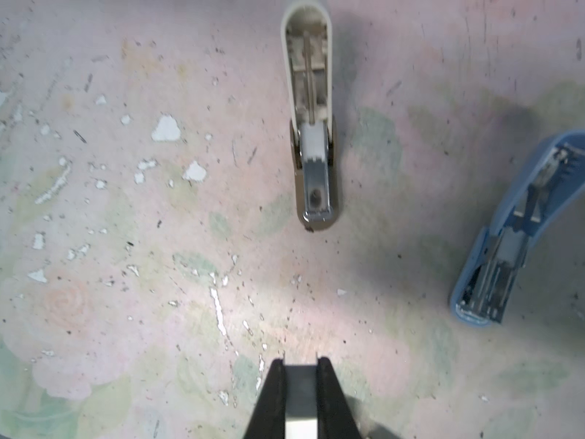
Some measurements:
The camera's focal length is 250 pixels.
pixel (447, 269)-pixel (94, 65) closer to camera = pixel (447, 269)
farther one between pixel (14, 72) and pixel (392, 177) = pixel (14, 72)
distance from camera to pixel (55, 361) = 187 millimetres
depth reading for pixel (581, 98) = 156 millimetres
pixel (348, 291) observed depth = 166 millimetres
